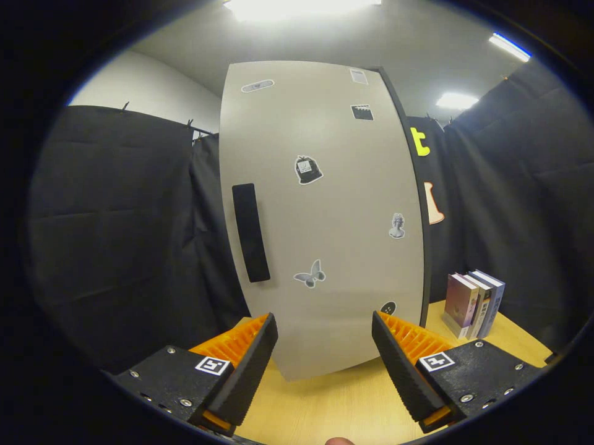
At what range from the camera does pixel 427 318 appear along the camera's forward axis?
540 mm

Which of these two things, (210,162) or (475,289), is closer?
(475,289)

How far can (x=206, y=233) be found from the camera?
3.394 feet

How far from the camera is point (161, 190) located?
88.5cm

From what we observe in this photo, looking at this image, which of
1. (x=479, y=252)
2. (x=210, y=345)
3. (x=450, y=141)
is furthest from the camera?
(x=450, y=141)

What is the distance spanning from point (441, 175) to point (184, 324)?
171.7cm

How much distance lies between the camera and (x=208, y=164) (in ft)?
3.711

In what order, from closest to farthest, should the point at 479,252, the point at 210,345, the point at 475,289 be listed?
the point at 210,345 < the point at 475,289 < the point at 479,252

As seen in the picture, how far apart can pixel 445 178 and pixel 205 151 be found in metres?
1.532

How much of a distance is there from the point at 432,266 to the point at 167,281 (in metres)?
1.371

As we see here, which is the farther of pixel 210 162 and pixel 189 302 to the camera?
pixel 210 162

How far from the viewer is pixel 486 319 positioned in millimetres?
301

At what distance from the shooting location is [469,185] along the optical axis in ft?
2.722

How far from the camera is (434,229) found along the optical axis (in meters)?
0.931

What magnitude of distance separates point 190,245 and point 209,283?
0.846 feet

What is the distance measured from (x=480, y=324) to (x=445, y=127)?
1.378 metres

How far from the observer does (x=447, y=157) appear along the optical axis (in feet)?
3.198

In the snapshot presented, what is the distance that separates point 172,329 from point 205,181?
3.034 ft

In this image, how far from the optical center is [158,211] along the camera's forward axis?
849mm

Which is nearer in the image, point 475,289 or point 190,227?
point 475,289

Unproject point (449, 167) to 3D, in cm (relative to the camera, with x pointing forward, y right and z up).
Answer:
(96.3, 93.3, 41.9)

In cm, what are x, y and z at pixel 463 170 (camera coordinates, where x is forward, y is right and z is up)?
(86.2, 96.3, 37.7)

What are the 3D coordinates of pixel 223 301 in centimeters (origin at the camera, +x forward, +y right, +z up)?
(97.6, -41.3, -48.3)
